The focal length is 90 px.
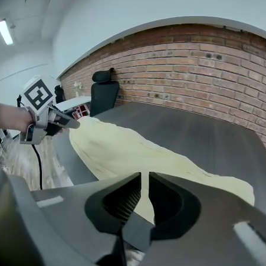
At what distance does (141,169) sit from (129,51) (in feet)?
3.302

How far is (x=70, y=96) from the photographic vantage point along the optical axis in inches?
95.12

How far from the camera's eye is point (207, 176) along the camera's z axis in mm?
202

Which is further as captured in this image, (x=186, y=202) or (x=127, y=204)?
(x=127, y=204)

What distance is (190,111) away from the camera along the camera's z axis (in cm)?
62.2

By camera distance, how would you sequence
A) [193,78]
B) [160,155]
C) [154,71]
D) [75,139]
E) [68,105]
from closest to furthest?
[160,155], [75,139], [193,78], [154,71], [68,105]

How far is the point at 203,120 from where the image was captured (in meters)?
0.501

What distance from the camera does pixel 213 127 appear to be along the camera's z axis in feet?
1.378

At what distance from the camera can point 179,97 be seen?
0.630m

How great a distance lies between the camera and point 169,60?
532 millimetres

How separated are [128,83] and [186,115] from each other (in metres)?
0.688

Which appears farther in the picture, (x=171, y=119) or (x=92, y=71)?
(x=92, y=71)

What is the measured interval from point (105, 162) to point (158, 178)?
25.2cm

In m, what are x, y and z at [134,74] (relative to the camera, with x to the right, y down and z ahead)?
(0.004, -0.584, 0.785)

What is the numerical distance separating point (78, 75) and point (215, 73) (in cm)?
218.0

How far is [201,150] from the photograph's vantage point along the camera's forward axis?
30.1 centimetres

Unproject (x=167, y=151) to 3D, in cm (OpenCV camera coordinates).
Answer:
(12.6, 6.9, 31.2)

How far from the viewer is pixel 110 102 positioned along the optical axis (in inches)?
37.07

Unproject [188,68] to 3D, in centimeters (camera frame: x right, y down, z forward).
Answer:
(39.3, -47.0, 47.7)

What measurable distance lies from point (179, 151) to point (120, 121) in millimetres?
390

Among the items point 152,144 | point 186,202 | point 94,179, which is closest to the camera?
point 186,202

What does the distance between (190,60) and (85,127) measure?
83.7 centimetres

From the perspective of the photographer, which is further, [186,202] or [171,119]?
[171,119]
